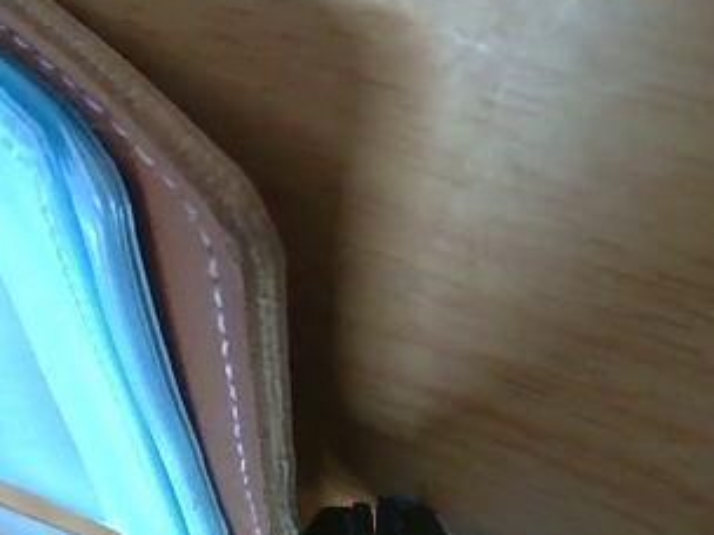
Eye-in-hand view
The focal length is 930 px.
What's the camera's distance to the surface at 381,374? Round it. Say it as you would aloud.
eight centimetres
dist the surface at 574,78 to the surface at 381,374? Round it. Say it as you would aloud.
four centimetres
Is the surface at 123,221 nearer to the camera than the surface at 574,78, or the other way round?
the surface at 574,78
What is the direct line distance between the surface at 271,261 and the surface at 557,320? Round it. Say it as you would aloud.
two centimetres
Check whether the distance from the camera to the surface at 557,320 is below 10 centimetres. (yes/no)
yes
